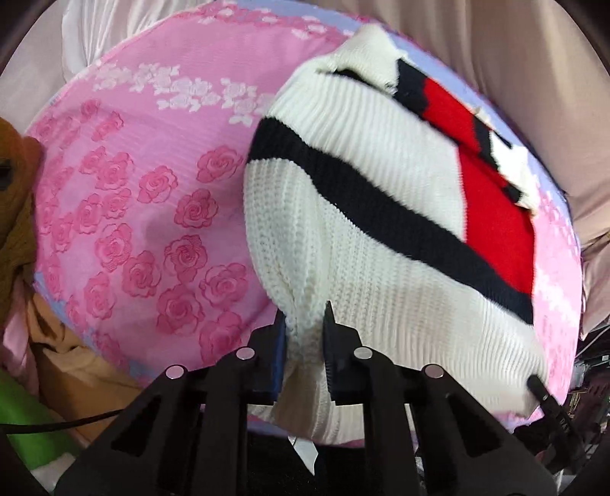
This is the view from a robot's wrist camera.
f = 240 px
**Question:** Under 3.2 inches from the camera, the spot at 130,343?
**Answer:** no

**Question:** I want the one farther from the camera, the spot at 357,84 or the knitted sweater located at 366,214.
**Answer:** The spot at 357,84, it's more distant.

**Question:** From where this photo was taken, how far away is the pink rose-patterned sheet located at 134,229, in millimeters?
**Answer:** It's roughly 144 millimeters from the lens.

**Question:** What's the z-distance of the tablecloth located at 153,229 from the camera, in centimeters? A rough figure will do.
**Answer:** Estimated at 15 centimeters.

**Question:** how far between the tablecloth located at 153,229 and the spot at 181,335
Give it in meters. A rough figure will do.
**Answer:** About 0.08 meters apart.

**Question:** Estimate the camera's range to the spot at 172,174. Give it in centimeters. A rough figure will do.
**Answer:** I'd estimate 16 centimeters.

